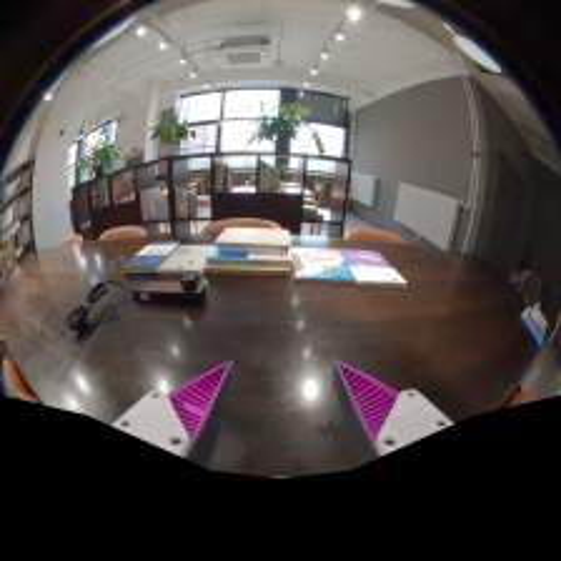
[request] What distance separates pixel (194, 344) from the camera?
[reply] about 41.4 cm
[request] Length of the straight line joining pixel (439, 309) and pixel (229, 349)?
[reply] about 62.5 cm
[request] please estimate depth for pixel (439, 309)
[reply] about 55.7 cm
